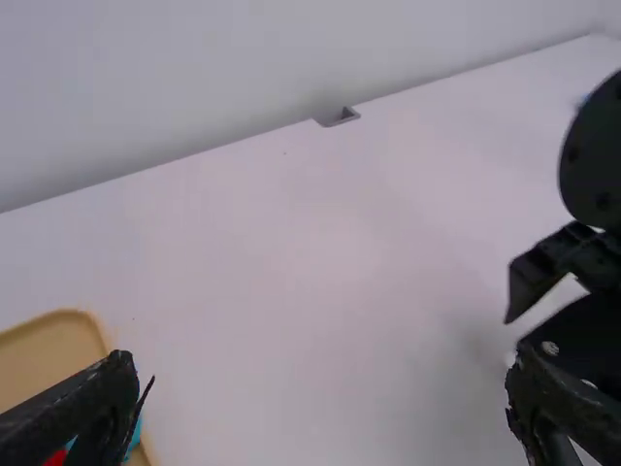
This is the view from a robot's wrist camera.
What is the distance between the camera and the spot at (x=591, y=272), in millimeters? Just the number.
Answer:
200
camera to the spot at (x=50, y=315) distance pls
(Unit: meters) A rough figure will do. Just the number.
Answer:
0.29
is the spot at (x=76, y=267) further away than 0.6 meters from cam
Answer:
no
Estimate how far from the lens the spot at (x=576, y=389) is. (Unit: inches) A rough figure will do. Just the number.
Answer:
3
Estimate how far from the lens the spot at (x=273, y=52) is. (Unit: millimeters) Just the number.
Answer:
463
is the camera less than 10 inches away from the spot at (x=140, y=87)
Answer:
no
